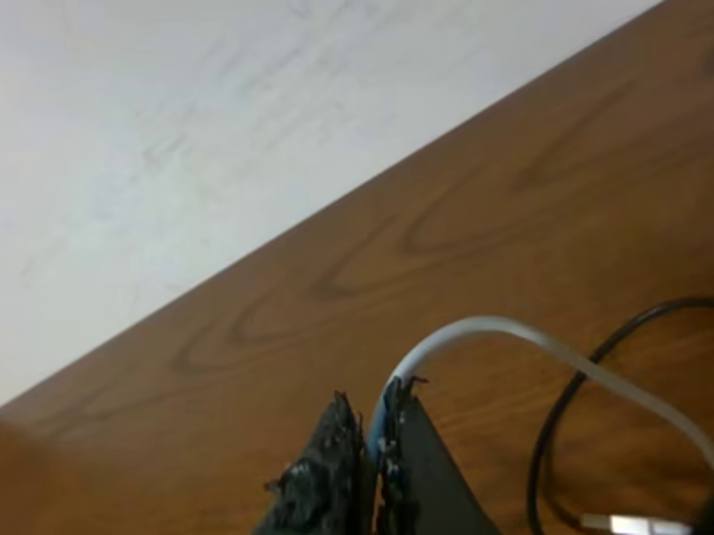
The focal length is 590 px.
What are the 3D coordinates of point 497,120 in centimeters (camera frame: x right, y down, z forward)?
(11.3, -11.9, 46.6)

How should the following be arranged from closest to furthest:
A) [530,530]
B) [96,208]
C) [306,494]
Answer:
[306,494] → [530,530] → [96,208]

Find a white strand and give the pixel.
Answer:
(508,326)

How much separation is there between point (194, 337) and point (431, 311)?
0.308 metres

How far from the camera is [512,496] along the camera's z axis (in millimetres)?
300

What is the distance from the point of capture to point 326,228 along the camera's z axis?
1.823 feet

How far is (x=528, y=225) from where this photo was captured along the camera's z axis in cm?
38.7

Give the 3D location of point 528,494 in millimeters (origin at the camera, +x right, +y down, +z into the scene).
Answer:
(85, 112, 292)

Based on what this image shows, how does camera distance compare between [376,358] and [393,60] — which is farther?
[393,60]

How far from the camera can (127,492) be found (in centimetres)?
54.8

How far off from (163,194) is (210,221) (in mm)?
53

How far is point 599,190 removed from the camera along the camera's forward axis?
361mm

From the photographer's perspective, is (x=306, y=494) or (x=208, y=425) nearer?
(x=306, y=494)

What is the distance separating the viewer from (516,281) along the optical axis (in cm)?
37.0

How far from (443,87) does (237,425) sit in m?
0.326

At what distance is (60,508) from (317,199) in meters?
0.417

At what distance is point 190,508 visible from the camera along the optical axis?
1.544ft

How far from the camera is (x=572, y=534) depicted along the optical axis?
0.270m
